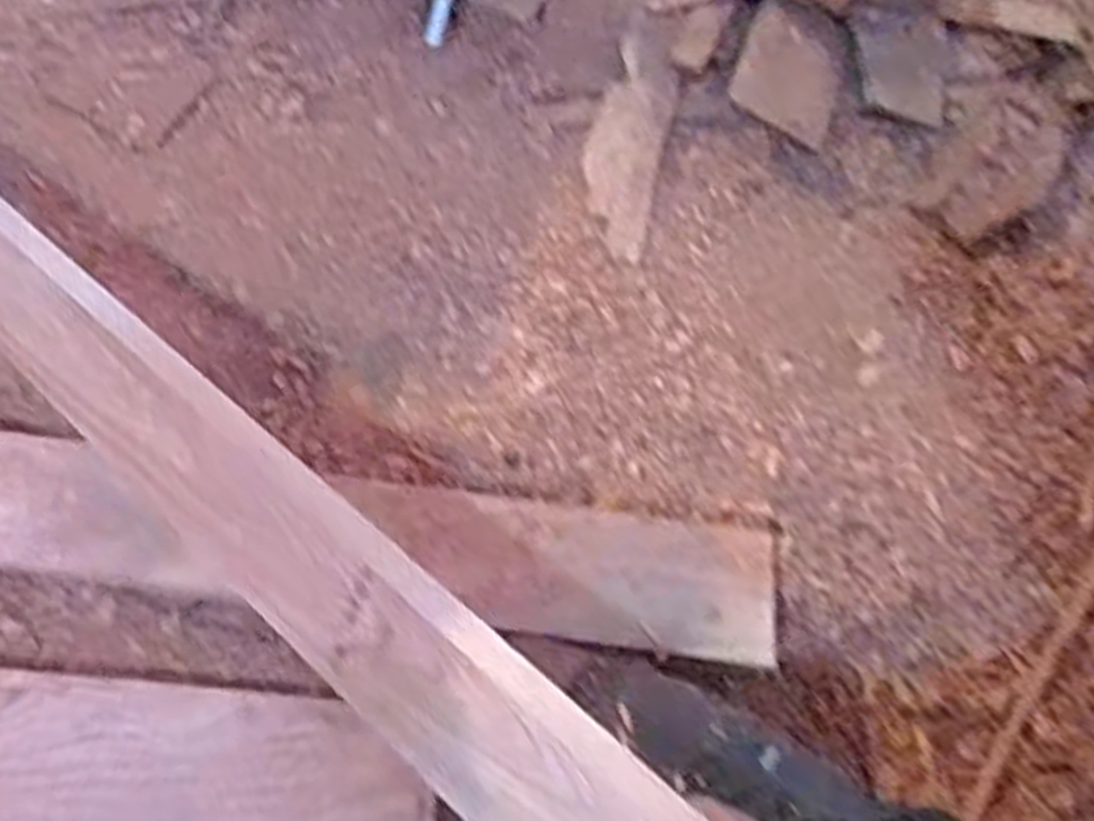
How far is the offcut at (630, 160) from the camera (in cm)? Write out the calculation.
Edges: (654, 29), (605, 248)
Actual size ≈ 21.1 cm
Size in the image = √((654 - 605)² + (248 - 29)²) = 224 px
Focal length ≈ 1010 px
Depth = focal length · actual size / size in the image = 1010 · 21.1 / 224 = 95.1 cm
